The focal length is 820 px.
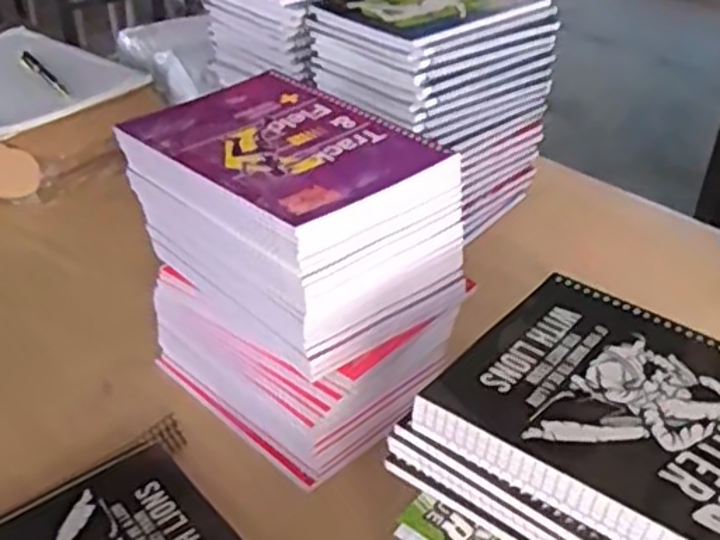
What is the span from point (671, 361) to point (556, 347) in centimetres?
6.1

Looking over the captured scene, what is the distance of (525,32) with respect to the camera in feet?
2.733

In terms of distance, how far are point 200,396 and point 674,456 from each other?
416 millimetres

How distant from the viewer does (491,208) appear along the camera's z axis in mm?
926

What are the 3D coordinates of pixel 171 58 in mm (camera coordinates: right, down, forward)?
(-250, -282, 1098)

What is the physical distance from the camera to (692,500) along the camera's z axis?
14.11 inches

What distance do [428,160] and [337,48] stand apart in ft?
1.104

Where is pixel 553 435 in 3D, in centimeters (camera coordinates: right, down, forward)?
(9.3, 7.9, 38.9)

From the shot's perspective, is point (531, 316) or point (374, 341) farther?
point (374, 341)

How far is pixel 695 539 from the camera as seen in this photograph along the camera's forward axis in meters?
0.338

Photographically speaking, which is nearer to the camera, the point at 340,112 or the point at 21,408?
the point at 340,112

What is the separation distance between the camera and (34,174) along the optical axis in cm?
94.3

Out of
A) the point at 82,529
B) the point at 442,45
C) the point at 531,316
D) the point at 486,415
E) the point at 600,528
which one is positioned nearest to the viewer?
the point at 600,528

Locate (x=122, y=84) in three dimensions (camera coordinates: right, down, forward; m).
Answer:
(-0.296, -0.231, 1.032)

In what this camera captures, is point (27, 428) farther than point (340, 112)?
Yes

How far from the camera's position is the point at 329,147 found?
1.841 feet

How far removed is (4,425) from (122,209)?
286 millimetres

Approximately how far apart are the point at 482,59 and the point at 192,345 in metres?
0.393

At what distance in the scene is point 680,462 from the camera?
1.235ft

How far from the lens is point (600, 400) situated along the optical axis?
0.413 metres

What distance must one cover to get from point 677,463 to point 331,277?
229mm

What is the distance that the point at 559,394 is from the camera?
1.359 ft

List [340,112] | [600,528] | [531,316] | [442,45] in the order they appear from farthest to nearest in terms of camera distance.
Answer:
[442,45] > [340,112] > [531,316] > [600,528]
